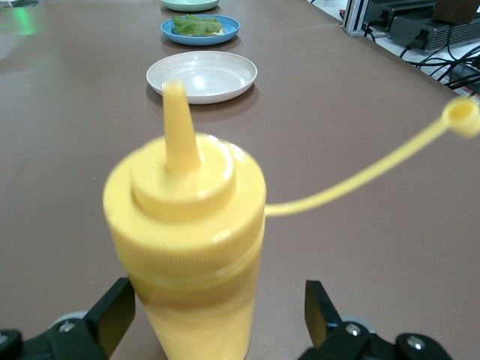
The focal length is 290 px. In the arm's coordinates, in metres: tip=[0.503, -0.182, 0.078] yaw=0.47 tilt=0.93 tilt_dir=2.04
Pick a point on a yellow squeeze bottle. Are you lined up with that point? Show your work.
Yellow squeeze bottle: pixel (187, 225)
Where the gripper would land, going straight down: (222, 286)
Offset right in the image ≈ -0.007 m
Offset up in the image ≈ -0.020 m (measured parallel to the ground, though from here the point appears above the landing spot)
Image right, in the arm's axes = (cos(yaw), sin(yaw)) = (cos(0.47), sin(0.47)) = (0.892, 0.453)
Image up, in the arm's axes = (-sin(yaw), cos(yaw)) = (-0.453, 0.892)
Move = offset right × image right + offset up × image up = -0.007 × (0.892, 0.453) + (-0.020) × (-0.453, 0.892) = (0.003, -0.021) m
Target = tip + move = (0.503, -0.182) + (0.003, -0.021) = (0.506, -0.203) m
Length of the move = √(0.003² + (-0.021)²) = 0.021 m
Lined up (within 0.02 m)? 0.021 ≥ 0.02, so no
